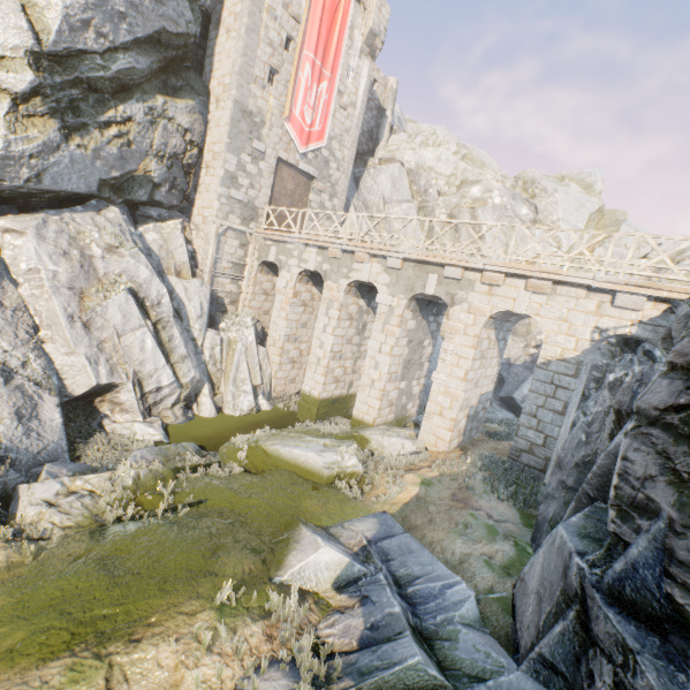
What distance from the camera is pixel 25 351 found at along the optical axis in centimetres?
1094

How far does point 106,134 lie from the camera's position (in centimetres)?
1316

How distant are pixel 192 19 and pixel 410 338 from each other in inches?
651

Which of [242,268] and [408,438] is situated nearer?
[408,438]

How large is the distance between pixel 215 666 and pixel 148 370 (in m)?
10.7

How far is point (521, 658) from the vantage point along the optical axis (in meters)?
5.59

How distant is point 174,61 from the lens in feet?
53.1

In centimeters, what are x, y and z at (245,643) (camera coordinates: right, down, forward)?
(-143, 428, 532)

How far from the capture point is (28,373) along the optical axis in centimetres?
1077

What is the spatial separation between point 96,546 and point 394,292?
11.5 m

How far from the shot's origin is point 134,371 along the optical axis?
13207mm

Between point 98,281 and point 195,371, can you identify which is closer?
point 98,281

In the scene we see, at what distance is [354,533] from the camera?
8.38 metres

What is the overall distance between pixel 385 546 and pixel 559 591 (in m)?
3.73

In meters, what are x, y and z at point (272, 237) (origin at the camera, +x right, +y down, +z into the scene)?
(-3.61, -5.31, 18.09)

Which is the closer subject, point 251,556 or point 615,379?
point 251,556

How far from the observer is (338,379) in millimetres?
17319

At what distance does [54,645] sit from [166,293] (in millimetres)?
11527

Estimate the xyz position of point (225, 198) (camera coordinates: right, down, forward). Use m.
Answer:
(-5.75, -7.02, 17.42)

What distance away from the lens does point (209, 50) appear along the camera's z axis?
17572 millimetres

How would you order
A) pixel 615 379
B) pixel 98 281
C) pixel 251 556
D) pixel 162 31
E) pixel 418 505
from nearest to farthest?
pixel 251 556, pixel 615 379, pixel 418 505, pixel 98 281, pixel 162 31

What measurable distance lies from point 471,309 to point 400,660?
32.1 feet

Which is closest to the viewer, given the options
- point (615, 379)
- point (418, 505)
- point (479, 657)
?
point (479, 657)
